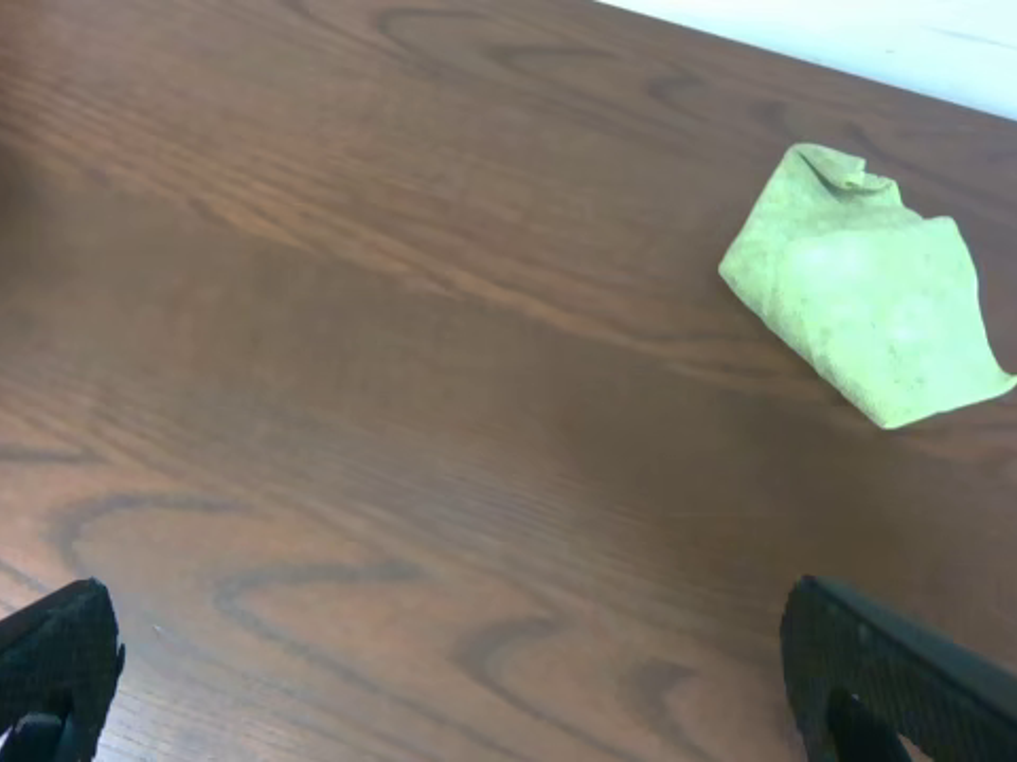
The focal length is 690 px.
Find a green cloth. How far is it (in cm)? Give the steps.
Position in the image: (852, 274)
Edges: (765, 186), (995, 396)
Size in pixels = √((995 - 765)² + (396 - 186)²) = 311 px
Actual size ≈ 21.0 cm
Distance from the camera = focal length × actual size / size in pixels = 690 × 21.0 / 311 = 46.6 cm
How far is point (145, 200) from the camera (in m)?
0.48
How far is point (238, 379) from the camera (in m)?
0.43
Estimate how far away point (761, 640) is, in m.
0.38
